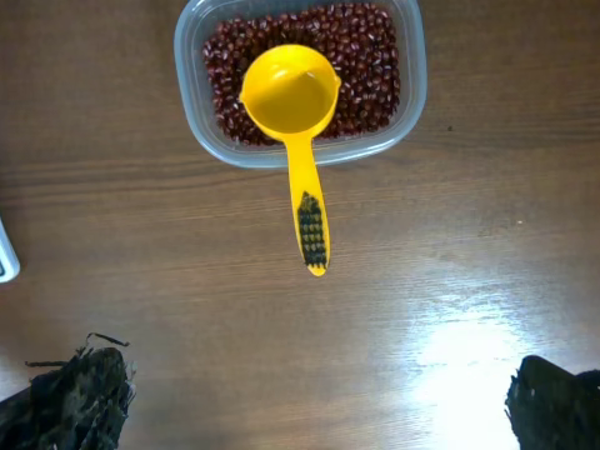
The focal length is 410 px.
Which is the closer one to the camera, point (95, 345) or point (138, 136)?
point (138, 136)

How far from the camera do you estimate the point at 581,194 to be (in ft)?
1.12

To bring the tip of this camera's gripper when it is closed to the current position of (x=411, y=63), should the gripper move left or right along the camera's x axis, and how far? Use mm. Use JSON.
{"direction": "right", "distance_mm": 68}

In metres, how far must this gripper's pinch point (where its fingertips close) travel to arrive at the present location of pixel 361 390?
0.33

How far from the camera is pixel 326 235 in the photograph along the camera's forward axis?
26.2cm

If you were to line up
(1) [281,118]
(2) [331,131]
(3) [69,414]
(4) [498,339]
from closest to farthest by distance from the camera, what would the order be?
1. (3) [69,414]
2. (1) [281,118]
3. (2) [331,131]
4. (4) [498,339]

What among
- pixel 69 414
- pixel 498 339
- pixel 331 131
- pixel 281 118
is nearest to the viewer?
pixel 69 414

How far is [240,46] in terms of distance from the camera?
0.29 meters

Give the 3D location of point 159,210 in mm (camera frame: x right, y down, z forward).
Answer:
(-122, -13, 361)

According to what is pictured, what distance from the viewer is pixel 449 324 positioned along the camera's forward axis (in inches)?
14.67

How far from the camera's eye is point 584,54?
31.7cm

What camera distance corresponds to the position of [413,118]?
0.27m

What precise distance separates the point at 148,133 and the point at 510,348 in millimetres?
383

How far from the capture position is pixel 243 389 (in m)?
0.40

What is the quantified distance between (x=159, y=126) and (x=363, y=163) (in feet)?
0.57

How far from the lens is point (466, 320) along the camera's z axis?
0.37 m

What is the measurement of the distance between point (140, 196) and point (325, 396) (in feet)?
0.83

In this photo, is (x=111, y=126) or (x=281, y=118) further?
(x=111, y=126)

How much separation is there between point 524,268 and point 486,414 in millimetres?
155

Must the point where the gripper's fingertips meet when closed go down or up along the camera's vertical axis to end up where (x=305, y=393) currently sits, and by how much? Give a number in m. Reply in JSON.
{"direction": "down", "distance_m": 0.129}

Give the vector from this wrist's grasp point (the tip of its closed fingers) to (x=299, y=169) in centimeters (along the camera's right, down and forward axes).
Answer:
(-0.6, -7.1, 17.0)

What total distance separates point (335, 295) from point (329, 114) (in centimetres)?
17.1

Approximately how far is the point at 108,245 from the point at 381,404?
0.30 m

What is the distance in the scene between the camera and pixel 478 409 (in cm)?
39.2

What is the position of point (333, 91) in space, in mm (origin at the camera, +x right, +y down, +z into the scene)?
(23, -90, 273)

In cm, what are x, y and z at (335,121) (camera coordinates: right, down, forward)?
(2.6, -7.5, 29.5)

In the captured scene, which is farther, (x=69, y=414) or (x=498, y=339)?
(x=498, y=339)
